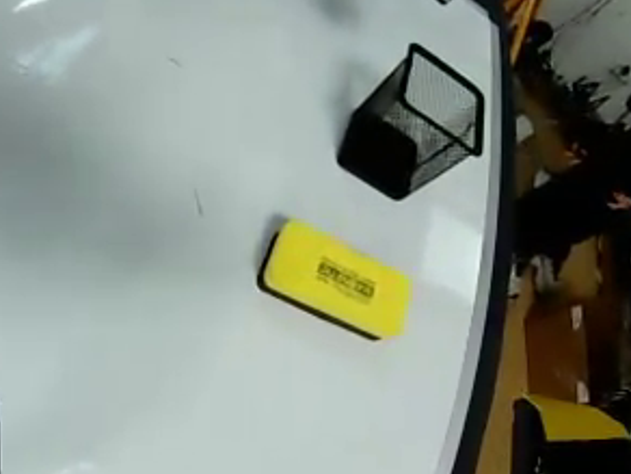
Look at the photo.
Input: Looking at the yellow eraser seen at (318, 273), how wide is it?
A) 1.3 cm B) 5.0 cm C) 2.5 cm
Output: B) 5.0 cm
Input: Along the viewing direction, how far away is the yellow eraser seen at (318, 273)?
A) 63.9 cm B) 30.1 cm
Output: B) 30.1 cm
